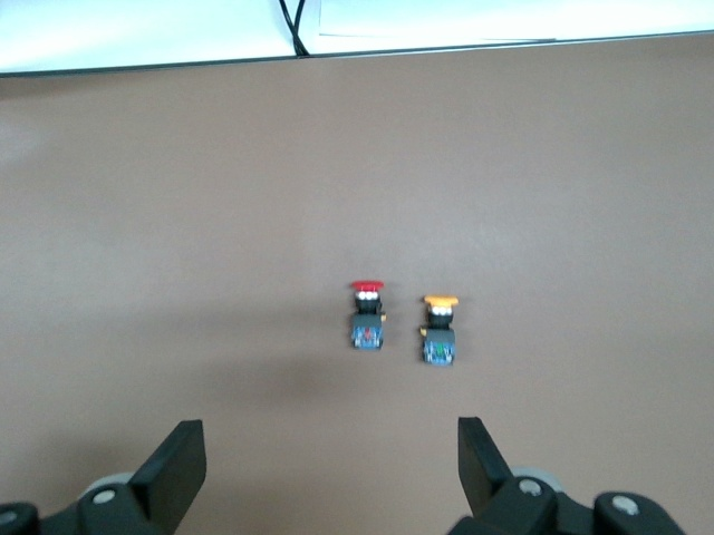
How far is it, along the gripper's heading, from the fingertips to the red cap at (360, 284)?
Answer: about 33.4cm
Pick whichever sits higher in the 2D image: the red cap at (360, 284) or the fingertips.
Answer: the red cap at (360, 284)
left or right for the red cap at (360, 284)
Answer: right
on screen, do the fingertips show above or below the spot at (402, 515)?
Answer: above
